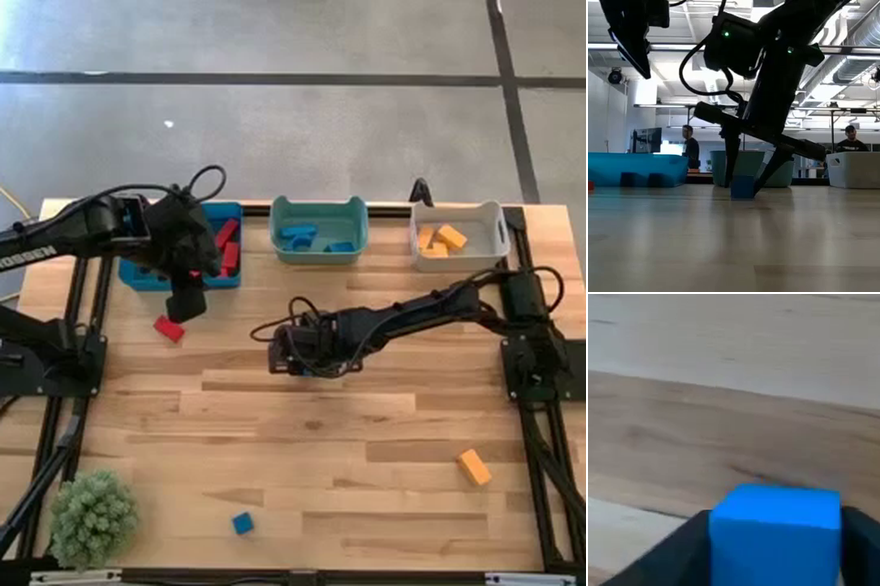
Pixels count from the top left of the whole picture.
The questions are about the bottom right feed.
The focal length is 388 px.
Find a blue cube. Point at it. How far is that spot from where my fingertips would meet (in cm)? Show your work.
Where the fingertips would meet: at (778, 524), depth ≈ 10.9 cm
Blue cube: at (775, 559), depth ≈ 8.7 cm
Forward = object depth − fingertip depth = 8.7 − 10.9 = -2.2 cm
Right of the fingertips ≈ -0.3 cm
Down from the fingertips ≈ 0.4 cm
Total distance = √(forward² + right² + down²) = √((-2.2)² + (-0.3)² + 0.4²) = 2.3 cm
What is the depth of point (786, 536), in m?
0.086
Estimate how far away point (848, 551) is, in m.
0.093
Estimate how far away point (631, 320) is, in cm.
12.0
